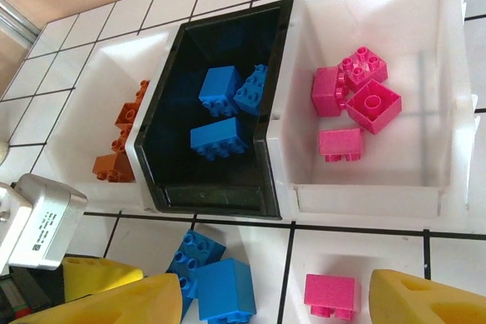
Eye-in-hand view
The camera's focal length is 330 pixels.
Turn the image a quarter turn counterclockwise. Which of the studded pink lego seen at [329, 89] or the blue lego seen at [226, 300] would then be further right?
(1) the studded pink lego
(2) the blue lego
(2) the blue lego
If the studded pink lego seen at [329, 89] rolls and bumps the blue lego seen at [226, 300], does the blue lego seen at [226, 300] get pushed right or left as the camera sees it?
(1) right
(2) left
(2) left
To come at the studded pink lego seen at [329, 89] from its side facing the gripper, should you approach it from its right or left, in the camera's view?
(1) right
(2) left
(2) left
